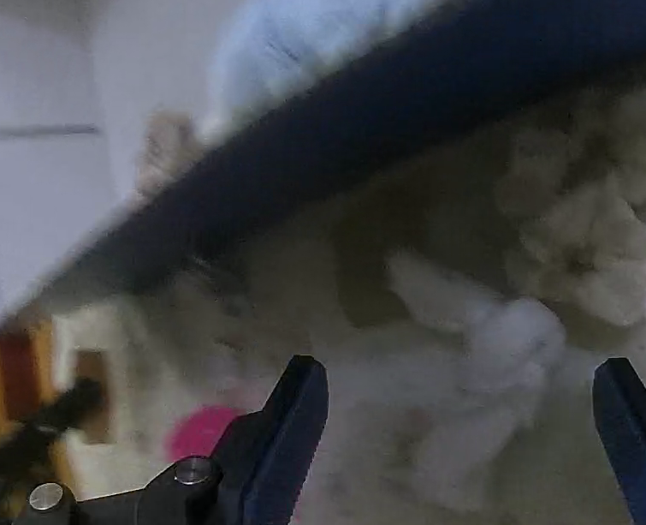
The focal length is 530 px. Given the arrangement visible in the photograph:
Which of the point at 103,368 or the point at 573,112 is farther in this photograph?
the point at 103,368

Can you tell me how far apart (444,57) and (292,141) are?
29 millimetres

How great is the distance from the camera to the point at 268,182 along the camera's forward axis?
0.115 m

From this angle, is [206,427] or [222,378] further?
[222,378]

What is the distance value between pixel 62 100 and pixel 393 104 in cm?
30.5

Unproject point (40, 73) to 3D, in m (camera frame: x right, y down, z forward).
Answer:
(-0.197, -0.118, 0.301)

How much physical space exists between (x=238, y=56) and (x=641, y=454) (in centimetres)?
14.6

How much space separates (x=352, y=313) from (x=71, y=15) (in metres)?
0.309

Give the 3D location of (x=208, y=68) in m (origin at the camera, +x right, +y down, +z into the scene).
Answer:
(-0.060, -0.093, 0.244)

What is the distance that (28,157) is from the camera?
0.286 m

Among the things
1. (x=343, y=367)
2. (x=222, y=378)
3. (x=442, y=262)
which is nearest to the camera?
(x=442, y=262)

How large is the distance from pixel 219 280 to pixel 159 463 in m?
0.137

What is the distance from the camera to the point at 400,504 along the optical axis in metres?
0.172

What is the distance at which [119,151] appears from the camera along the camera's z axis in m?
0.316

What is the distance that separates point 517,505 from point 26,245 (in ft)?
0.921

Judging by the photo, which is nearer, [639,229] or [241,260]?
[639,229]

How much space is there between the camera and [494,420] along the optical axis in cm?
13.5

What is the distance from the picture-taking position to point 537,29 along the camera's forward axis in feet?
0.210

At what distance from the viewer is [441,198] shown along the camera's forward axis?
16.6cm

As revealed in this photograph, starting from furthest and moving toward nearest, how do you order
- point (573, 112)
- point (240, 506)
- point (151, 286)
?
point (151, 286)
point (573, 112)
point (240, 506)

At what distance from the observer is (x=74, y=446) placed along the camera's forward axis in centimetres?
38.2

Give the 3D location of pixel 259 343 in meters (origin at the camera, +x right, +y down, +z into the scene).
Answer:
(-0.028, 0.034, 0.227)

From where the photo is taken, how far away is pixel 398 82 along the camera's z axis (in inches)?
2.81
